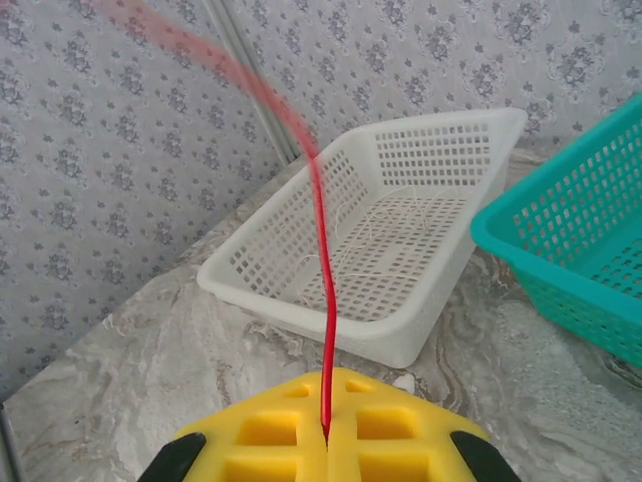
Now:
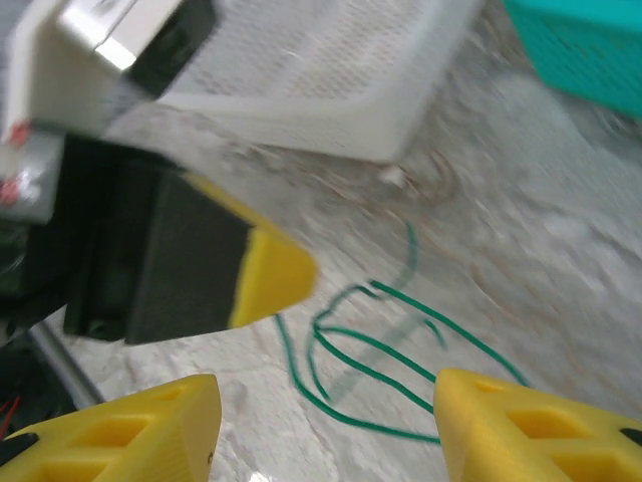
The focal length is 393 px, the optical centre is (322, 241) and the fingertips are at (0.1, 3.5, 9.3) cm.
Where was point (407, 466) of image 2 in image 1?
out of view
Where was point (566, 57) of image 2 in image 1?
[557, 304]
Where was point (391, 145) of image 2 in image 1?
[406, 354]
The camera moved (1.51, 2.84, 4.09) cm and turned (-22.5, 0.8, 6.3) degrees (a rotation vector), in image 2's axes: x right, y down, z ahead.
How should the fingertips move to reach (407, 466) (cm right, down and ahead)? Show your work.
Same point in image 1: out of view, so can't triangulate
Estimated depth ~ 22.2 cm
Right of the camera = (x - centre x) * depth / focal length = (407 - 322) * 22.2 / 393 = 4.8 cm
Down from the camera = (y - centre y) * depth / focal length = (466 - 241) * 22.2 / 393 = 12.7 cm
Offset = (right, down, depth) - fingertips = (4.8, 12.7, 22.2) - (0.1, 3.5, 9.3) = (4.7, 9.2, 12.9) cm
If I closed now, would that point be between the fingertips? no
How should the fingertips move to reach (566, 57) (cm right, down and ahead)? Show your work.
Same point in image 1: (557, 304)
Lens distortion: small
Corrected for the turn = (557, 304) rotated by (22.5, -0.8, -6.3) degrees = (553, 121)
Disparity in y = 121 - 57 = 64 px
Pixels from centre = 121 - 241 = -120 px
Depth = (focal length * move down - pixels from centre * move ahead) / disparity = (393 * 2.84 - (-120) * 4.09) / 64 = (1116.12 - (-490.8)) / 64 = 1606.92 / 64 = 25.1 cm
Right of the camera ~ 15.8 cm
Down from the camera ~ -11.9 cm
Offset = (right, down, depth) - fingertips = (15.8, -11.9, 25.1) - (0.1, 3.5, 9.3) = (15.7, -15.4, 15.8) cm
If I closed now, would that point be between the fingertips? no
